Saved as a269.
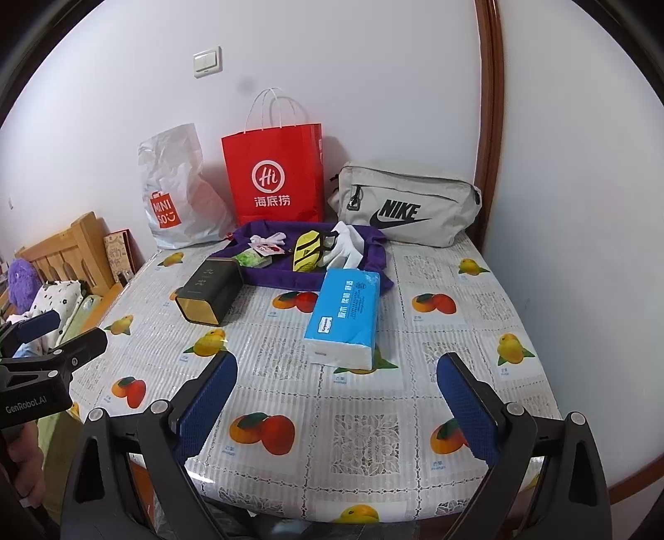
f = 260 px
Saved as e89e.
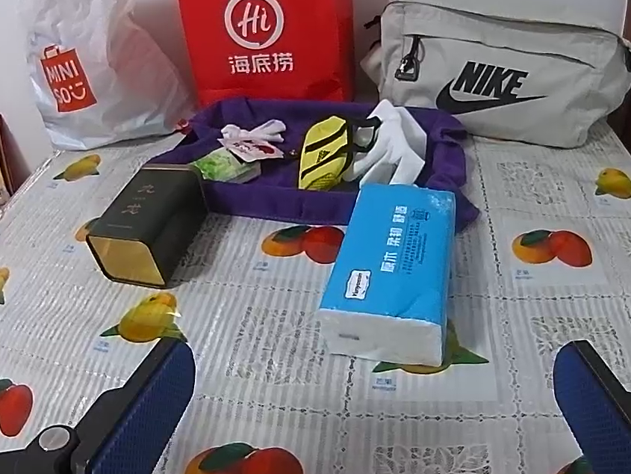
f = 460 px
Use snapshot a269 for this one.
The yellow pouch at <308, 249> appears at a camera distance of 51 centimetres.
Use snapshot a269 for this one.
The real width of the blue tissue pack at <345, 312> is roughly 9 centimetres.
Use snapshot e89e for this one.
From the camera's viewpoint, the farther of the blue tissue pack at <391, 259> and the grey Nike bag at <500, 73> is the grey Nike bag.
